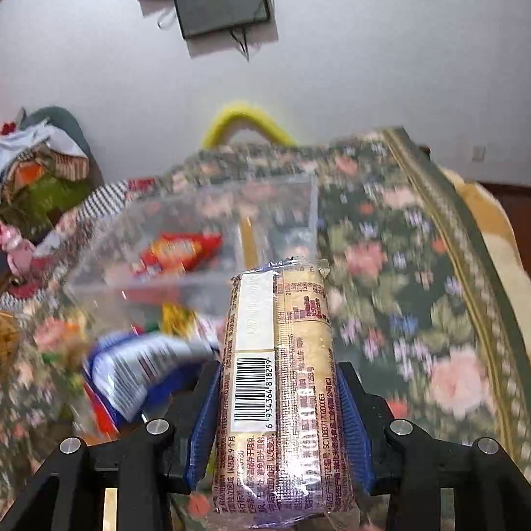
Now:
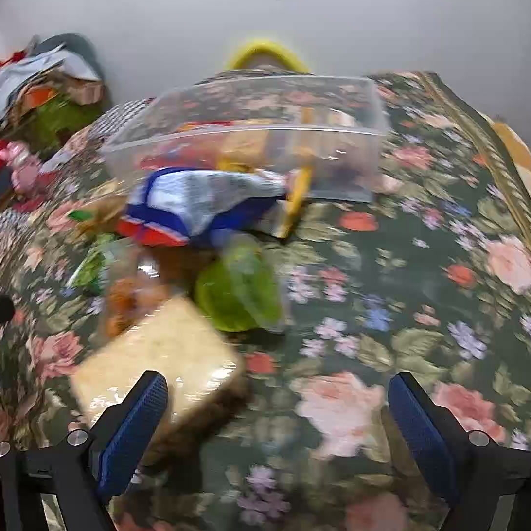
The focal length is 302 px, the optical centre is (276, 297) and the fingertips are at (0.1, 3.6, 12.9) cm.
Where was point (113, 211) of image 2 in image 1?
[79, 356]
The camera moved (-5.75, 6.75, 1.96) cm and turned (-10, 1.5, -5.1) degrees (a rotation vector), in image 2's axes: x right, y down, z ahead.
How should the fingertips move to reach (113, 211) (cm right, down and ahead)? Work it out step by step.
Same point in image 1: (79, 356)
Lens distortion: too large to triangulate
Depth by eye ≈ 21.1 cm
Right of the camera ≈ -13.2 cm
Down from the camera ≈ -7.0 cm
From the fingertips = (right, down, depth) - fingertips = (-13.2, -7.0, 21.1) - (0.1, 3.6, 12.9) = (-13.3, -10.6, 8.2) cm
Would the fingertips close on that exact spot? no
